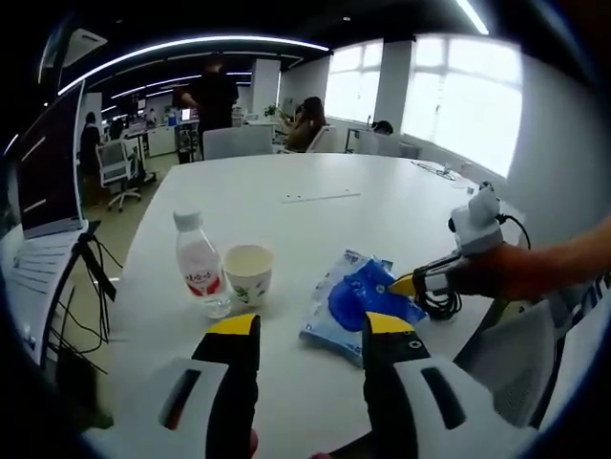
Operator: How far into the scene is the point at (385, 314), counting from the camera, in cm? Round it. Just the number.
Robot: 27
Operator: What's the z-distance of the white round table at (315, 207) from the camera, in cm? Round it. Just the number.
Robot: 59
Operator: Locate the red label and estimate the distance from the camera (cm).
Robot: (200, 266), 20 centimeters
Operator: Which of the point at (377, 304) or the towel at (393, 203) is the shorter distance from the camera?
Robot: not in this picture
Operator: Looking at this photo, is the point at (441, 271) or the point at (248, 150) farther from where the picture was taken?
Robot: point at (248, 150)
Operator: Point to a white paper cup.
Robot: (248, 273)
